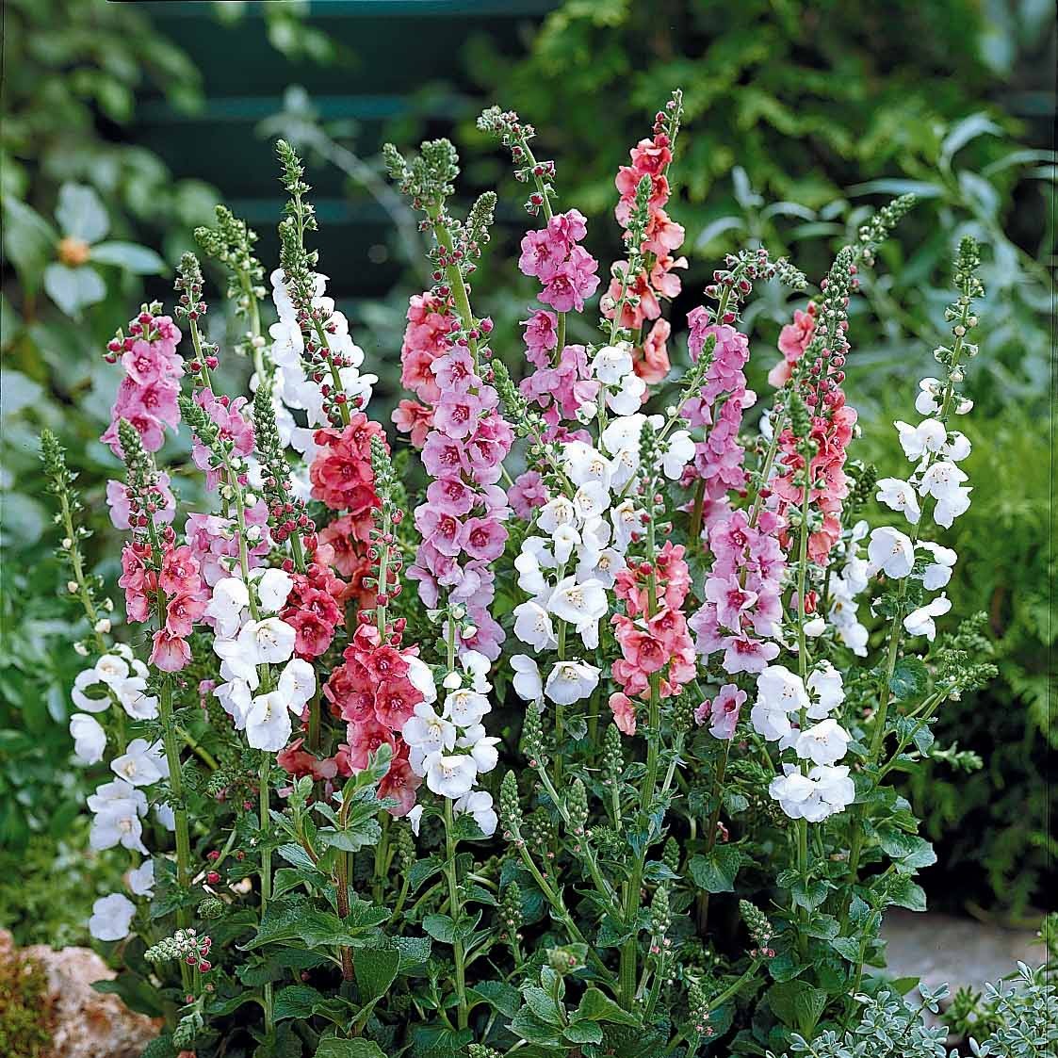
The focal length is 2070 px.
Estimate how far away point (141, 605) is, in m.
1.093
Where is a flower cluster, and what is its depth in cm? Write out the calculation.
Location: (146, 379)
Opposite edges: (143, 447), (155, 302)
Span in the image = sqrt((155 - 143)^2 + (447 - 302)^2) = 145 px
True span ≈ 7.7 cm
Distance from the camera = focal length * true span / span in the image = 2070 * 7.7 / 145 = 109.9 cm
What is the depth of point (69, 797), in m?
1.603
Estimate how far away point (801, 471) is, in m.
1.098
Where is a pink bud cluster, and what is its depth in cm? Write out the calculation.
Location: (464, 496)
Opposite edges: (462, 336), (464, 647)
Span in the image = sqrt((464 - 462)^2 + (647 - 336)^2) = 311 px
True span ≈ 16.3 cm
Distance from the camera = focal length * true span / span in the image = 2070 * 16.3 / 311 = 108.5 cm
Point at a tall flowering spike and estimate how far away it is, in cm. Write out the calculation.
Location: (239, 272)
Opposite edges: (220, 205), (258, 351)
Span in the image = sqrt((258 - 220)^2 + (351 - 205)^2) = 151 px
True span ≈ 7.9 cm
Distance from the camera = focal length * true span / span in the image = 2070 * 7.9 / 151 = 108.3 cm
